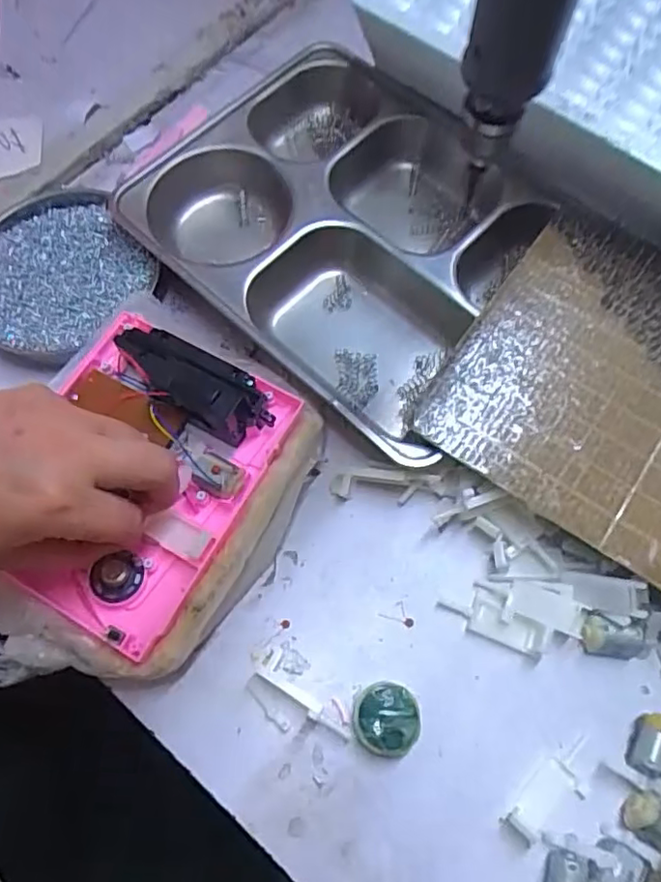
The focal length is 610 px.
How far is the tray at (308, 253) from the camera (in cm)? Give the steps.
Edges: (120, 187), (439, 461)
Physical size ≈ 28.5 cm
Size in pixels = sqrt((439 - 120)^2 + (461 - 187)^2) = 421 px
Depth = focal length * physical size / size in pixels = 610 * 28.5 / 421 = 41.3 cm
